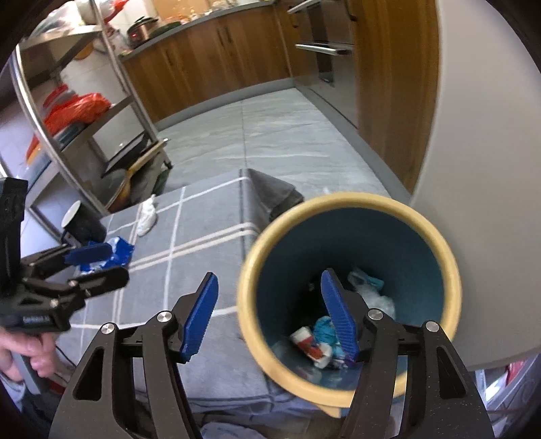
[request] From where this photo was taken, how far away is the spot at (307, 355)?
[reply] 28.9 centimeters
[request] Is the spot at (193, 95) out past 70 centimeters from the camera?
[reply] Yes
[request] Which of the spot at (427, 265) and the spot at (188, 277) is at the greater distance from the camera?
[reply] The spot at (188, 277)
[request] From the spot at (427, 265), how far is the spot at (297, 400)?
[reply] 23.7 centimeters
[request] Camera distance of the spot at (297, 400)?
[reply] 18.1 centimeters
[request] What depth would a depth sensor at the camera report for the spot at (233, 59)?
[reply] 117.6 centimeters
